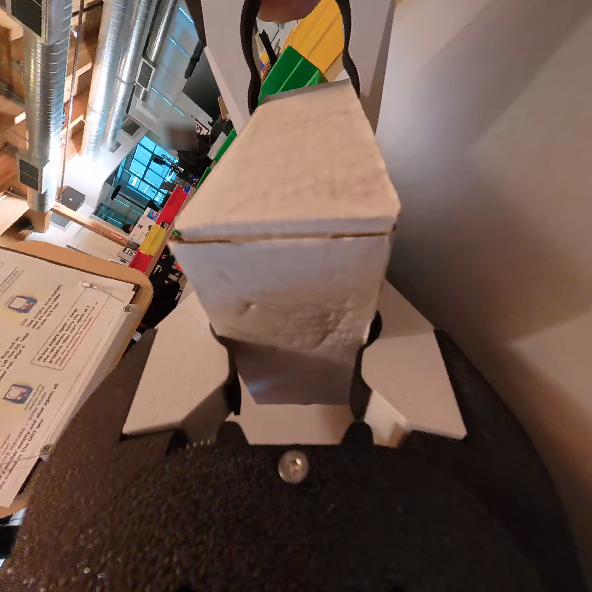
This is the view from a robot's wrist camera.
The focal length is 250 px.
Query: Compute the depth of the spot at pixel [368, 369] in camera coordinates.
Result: 75 mm.
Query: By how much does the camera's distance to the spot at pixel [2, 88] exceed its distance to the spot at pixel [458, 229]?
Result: 3527 mm.
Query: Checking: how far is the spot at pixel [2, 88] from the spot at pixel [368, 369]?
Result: 6431 mm.
